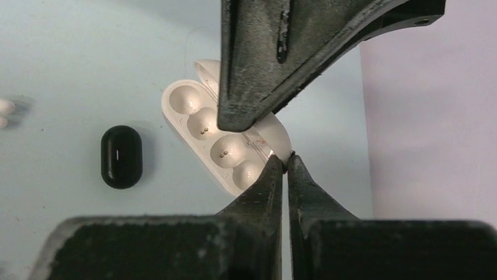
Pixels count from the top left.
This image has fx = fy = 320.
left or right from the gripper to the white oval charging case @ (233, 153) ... Left.
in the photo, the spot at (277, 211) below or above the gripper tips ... Below.
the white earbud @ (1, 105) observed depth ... 281 millimetres.
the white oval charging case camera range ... 152 millimetres.
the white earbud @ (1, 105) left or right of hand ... Left.
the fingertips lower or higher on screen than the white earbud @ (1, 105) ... Lower.
